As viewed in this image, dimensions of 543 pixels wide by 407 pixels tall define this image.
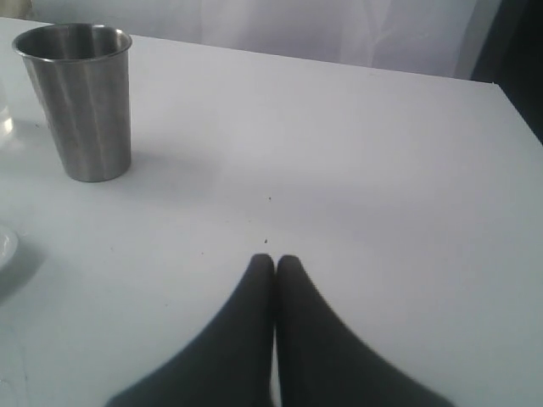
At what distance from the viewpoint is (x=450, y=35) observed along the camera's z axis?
714 mm

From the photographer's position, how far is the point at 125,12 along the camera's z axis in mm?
760

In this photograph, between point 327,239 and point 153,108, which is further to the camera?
point 153,108

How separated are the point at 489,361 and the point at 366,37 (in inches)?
23.13

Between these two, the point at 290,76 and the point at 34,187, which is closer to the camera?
the point at 34,187

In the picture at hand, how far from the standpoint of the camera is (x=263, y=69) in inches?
26.12

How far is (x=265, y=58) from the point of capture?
0.702 metres

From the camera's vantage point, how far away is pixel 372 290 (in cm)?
32.1

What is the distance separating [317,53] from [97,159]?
1.634 ft

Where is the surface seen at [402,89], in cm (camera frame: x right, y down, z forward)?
(20.3, -14.8, 64.6)

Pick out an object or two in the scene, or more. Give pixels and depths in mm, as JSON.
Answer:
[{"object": "steel tumbler", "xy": [81, 102], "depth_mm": 338}]

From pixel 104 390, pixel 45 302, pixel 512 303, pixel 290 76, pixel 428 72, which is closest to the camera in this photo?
pixel 104 390

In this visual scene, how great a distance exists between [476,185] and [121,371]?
0.383 m

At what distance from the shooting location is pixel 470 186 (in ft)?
1.463

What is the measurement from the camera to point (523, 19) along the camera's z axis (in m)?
0.688

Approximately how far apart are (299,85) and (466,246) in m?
0.351

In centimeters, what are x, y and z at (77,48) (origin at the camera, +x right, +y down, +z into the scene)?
(-17.4, -12.3, 38.0)

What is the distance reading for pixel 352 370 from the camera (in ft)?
0.215
